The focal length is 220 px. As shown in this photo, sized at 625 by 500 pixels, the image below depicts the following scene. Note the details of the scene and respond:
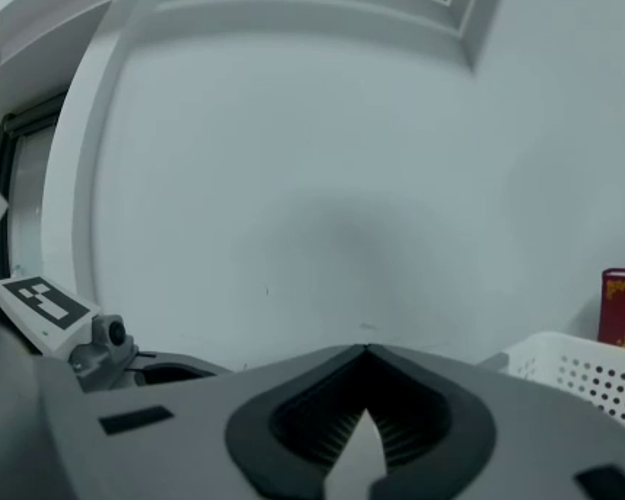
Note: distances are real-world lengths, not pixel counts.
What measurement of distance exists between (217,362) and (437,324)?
43.6 centimetres

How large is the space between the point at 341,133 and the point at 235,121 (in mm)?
202

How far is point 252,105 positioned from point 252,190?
0.17 m

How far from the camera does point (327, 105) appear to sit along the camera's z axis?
0.39 m

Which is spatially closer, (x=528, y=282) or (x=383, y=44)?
(x=528, y=282)

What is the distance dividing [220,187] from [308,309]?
263 mm

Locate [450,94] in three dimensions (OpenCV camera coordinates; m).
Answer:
(0.320, -0.390, 0.396)

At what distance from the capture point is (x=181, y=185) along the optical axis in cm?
37.9

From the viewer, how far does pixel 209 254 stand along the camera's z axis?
0.38m

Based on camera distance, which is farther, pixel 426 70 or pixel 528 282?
pixel 426 70

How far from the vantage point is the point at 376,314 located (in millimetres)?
394

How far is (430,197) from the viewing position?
0.40 m

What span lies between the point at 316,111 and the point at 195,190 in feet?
0.87

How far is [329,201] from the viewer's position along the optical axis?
1.275 ft

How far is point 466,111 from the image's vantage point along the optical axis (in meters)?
0.40

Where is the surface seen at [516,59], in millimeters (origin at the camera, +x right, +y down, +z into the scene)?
(433, -445, 256)

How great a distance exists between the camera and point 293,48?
381 millimetres

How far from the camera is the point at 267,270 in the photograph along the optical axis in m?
0.39

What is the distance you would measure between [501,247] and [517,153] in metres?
0.23

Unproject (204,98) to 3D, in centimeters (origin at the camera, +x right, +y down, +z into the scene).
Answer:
(-22.6, -28.8, 37.7)
